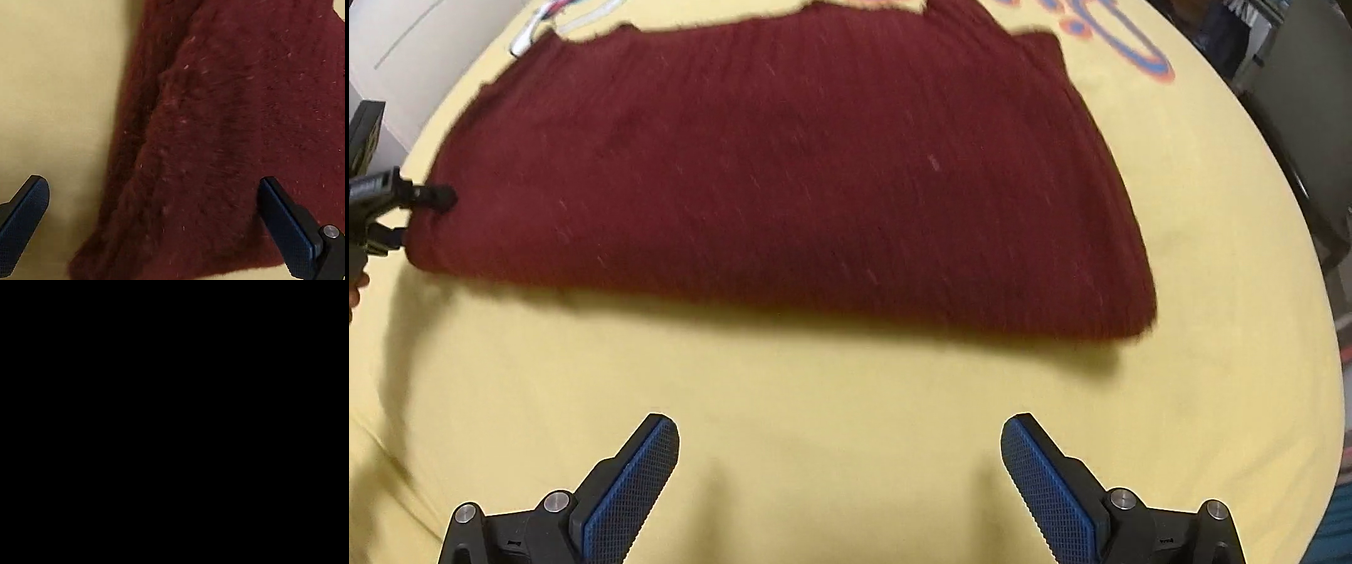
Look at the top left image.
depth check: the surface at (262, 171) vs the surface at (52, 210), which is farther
surface at (262, 171)
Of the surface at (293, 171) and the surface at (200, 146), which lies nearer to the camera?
surface at (200, 146)
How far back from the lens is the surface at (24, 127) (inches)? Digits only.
3.5
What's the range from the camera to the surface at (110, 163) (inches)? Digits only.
4.1
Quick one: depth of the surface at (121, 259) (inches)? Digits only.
3.8
